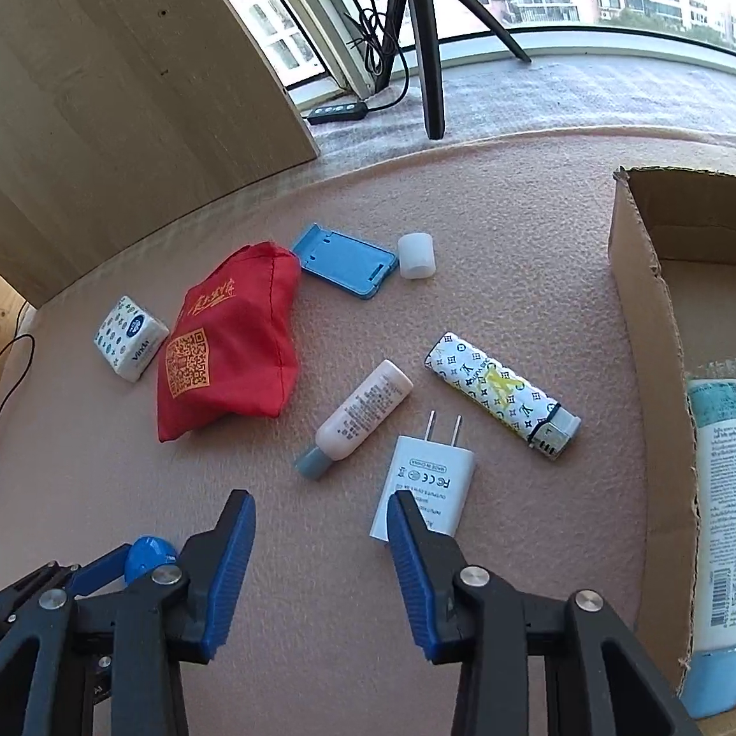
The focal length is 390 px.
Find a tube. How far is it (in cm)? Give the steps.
Position in the image: (386, 387)
Edge pixels: (302, 474), (401, 371)
Size in pixels = sqrt((401 - 302)**2 + (474 - 371)**2) = 143 px
Real size ~ 7.0 cm
Distance from the camera = focal length * real size / size in pixels = 390 * 7.0 / 143 = 19.1 cm
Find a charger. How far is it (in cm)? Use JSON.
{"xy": [425, 468], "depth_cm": 16.0}
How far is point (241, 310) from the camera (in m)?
0.213
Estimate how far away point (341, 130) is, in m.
0.321
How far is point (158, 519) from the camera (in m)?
0.247
